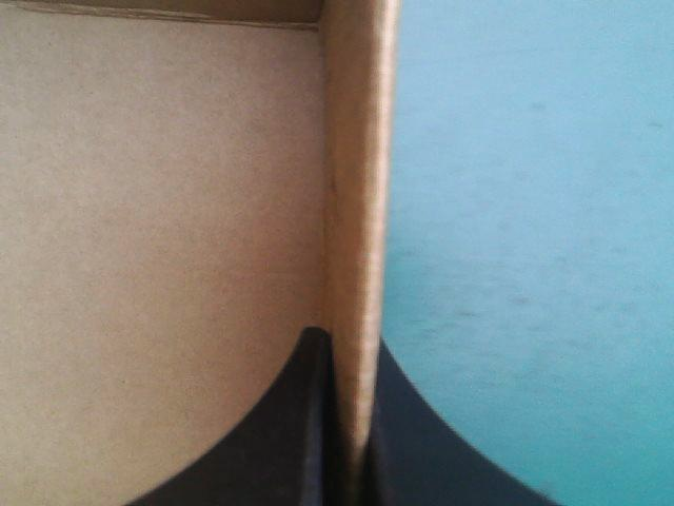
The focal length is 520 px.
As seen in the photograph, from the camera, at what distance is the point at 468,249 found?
0.19 m

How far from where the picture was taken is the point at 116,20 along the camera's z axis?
16.1 centimetres

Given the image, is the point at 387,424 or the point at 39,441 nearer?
the point at 387,424

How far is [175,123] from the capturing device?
0.545 ft

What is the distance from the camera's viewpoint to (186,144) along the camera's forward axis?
0.549ft

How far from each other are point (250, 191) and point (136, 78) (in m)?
0.05

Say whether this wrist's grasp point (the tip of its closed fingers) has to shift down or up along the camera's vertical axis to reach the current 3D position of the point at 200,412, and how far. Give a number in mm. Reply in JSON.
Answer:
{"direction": "down", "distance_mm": 32}

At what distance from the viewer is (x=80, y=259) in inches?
6.74

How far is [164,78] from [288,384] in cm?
11.3

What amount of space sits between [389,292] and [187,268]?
0.229 ft

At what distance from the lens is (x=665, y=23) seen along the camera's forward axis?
0.18m

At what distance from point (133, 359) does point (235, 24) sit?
115 mm

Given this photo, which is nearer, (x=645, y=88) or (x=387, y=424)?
(x=387, y=424)

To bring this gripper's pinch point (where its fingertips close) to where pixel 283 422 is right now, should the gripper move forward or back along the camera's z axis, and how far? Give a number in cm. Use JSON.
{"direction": "back", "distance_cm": 4.3}

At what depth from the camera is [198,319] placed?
0.579 feet

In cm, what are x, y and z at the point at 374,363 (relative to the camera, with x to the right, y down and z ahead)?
(0.7, 2.5, 9.6)

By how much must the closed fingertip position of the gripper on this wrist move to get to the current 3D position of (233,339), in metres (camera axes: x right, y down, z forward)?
(-0.036, 0.006, 0.056)

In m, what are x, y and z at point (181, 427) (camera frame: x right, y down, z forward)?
(-0.053, 0.069, 0.181)

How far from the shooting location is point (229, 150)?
0.17m

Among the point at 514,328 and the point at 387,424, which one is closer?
the point at 387,424

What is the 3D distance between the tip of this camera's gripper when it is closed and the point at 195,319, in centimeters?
7.3

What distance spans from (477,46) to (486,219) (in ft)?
0.20

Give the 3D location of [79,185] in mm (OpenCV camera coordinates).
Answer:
(-82, -14, 167)

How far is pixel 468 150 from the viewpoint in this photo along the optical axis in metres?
0.18

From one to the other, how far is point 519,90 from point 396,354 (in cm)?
10.3
